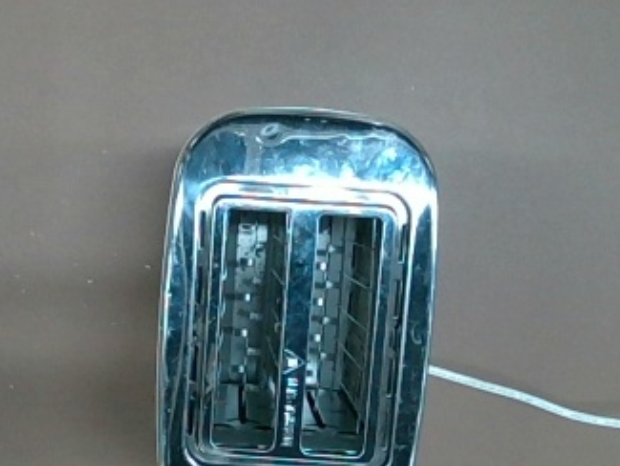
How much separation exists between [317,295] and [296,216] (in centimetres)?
8.4

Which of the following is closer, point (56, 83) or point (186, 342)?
point (186, 342)

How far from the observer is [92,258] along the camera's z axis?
58.3 cm

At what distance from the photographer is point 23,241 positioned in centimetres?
57.7

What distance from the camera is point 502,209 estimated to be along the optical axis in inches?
24.23

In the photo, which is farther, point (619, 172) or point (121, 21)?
point (619, 172)

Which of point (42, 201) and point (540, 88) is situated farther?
point (540, 88)

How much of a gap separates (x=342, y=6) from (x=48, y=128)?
0.253 m

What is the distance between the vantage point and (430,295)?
0.433 metres

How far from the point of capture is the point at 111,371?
58.8 cm

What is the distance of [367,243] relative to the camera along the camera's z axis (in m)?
0.449

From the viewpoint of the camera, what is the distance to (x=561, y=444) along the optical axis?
0.627 m

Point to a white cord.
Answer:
[619, 424]

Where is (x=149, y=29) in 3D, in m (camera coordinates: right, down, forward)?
(-0.128, -0.161, 0.583)

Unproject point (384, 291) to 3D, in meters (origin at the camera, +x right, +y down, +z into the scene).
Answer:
(0.042, 0.034, 0.432)

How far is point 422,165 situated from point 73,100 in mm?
302

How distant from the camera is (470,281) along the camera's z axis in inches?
24.21

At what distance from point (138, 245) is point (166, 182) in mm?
56
